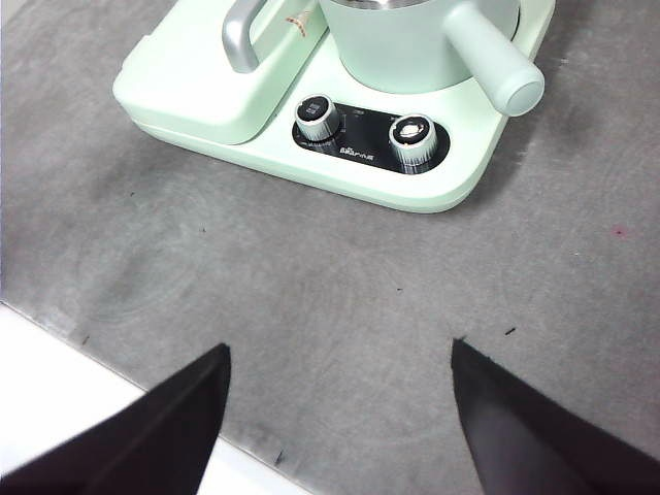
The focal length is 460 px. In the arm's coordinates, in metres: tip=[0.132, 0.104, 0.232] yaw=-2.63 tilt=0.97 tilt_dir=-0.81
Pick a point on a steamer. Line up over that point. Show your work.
Steamer: pixel (402, 42)
Where the gripper would land: (449, 461)
Offset right in the picture: about 0.012 m (as if seen from straight overhead; perspective puts the point's pixel left of the landing spot)
Offset up in the picture: about 0.258 m
Picture right, in the arm's axes = (cos(yaw), sin(yaw)) = (cos(-2.63), sin(-2.63)) = (-0.872, -0.490)
Picture up, in the arm's axes = (-sin(yaw), cos(yaw)) = (0.490, -0.872)
Move = offset right * picture right + offset up * picture up = 0.012 * (-0.872, -0.490) + 0.258 * (0.490, -0.872) = (0.116, -0.231) m
Goal = tip + move = (0.132, 0.104) + (0.116, -0.231) = (0.248, -0.127) m
Distance to move = sqrt(0.116^2 + (-0.231)^2) = 0.258 m
Lined up to begin with (within 0.02 m)? 0.258 >= 0.02, so no
